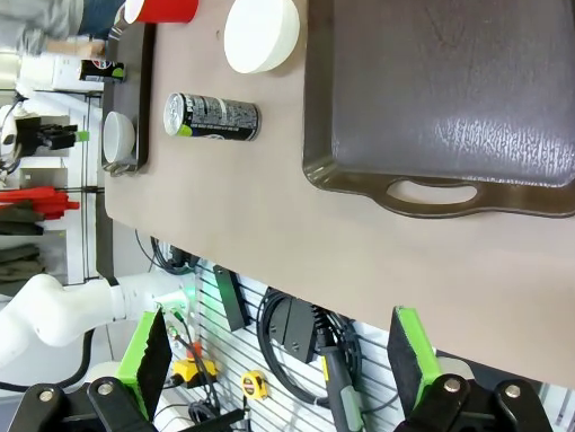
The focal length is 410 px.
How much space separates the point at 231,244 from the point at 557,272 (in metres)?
0.429

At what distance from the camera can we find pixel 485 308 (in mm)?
305

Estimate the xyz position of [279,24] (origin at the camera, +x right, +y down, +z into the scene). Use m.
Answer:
(-0.008, -0.204, 0.404)

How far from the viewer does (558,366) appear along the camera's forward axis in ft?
0.831

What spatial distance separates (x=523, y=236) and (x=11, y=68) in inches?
153.33

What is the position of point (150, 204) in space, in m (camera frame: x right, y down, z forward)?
(-0.280, -0.022, 0.805)

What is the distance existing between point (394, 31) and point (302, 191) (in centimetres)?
20.2

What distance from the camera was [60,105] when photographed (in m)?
3.222

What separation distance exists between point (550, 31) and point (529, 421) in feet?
0.927

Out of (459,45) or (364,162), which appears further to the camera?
(364,162)

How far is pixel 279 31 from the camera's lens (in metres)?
0.405

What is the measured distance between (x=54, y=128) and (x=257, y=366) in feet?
2.106

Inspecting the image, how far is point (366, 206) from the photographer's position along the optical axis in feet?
1.293

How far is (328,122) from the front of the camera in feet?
1.370

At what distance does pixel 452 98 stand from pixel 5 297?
13.705 ft

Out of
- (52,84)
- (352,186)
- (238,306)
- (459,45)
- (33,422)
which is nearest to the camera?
(33,422)

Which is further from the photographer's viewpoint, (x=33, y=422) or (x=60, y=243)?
(x=60, y=243)

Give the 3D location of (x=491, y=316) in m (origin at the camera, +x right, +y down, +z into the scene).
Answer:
(0.167, 0.083, 0.301)

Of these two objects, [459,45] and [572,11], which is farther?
[459,45]

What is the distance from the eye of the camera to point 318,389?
67.2 cm

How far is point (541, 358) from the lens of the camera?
265mm

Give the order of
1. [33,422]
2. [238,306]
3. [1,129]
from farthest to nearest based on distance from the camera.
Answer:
[238,306] > [1,129] > [33,422]

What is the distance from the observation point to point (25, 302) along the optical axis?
0.790 meters
